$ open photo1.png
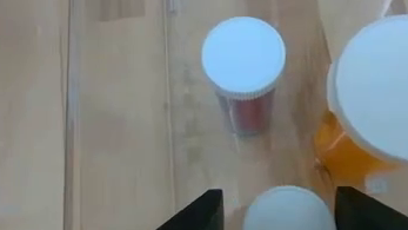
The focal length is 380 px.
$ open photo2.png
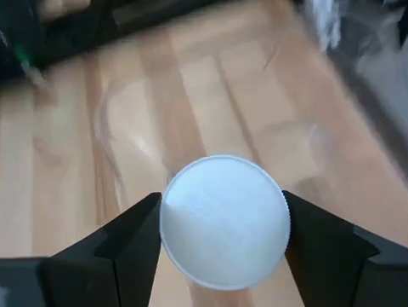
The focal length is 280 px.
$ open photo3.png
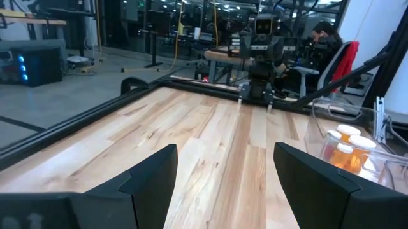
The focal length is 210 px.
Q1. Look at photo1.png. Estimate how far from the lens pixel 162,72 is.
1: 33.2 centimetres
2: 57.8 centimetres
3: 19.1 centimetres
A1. 3

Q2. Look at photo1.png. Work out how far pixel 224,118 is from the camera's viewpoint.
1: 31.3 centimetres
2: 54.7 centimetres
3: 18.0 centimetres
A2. 3

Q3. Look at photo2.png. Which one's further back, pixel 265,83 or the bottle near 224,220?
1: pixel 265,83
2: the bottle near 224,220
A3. 1

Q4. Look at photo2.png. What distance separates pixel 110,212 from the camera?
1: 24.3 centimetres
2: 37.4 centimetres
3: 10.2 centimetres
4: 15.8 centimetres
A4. 1

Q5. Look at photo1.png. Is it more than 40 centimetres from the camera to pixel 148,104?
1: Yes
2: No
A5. 2

